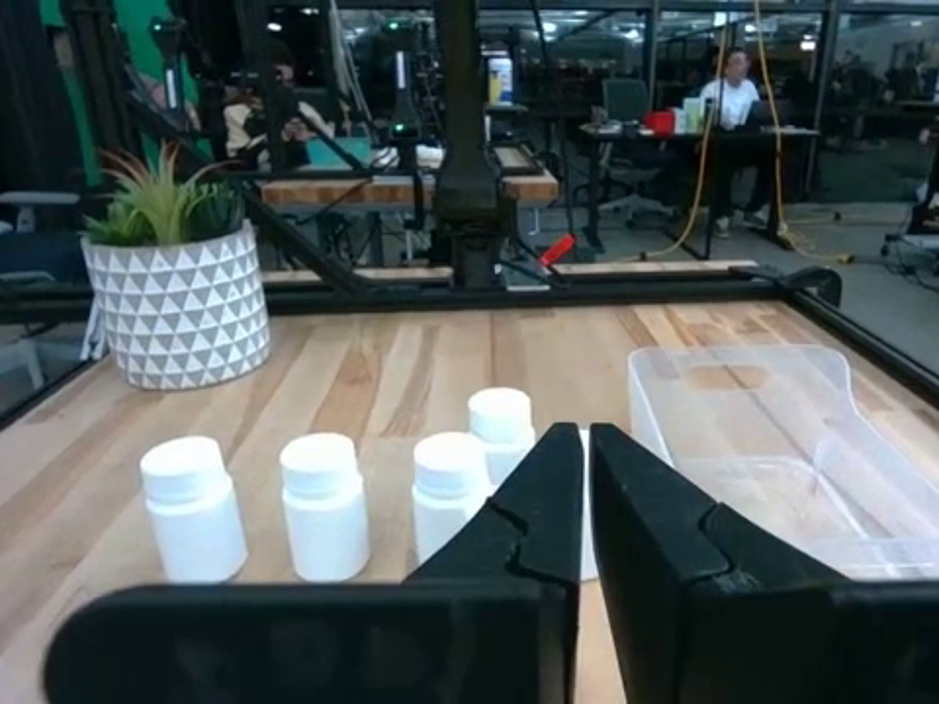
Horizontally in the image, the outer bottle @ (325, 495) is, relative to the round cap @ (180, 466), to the right.
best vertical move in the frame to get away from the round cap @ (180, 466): up
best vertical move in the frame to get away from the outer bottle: up
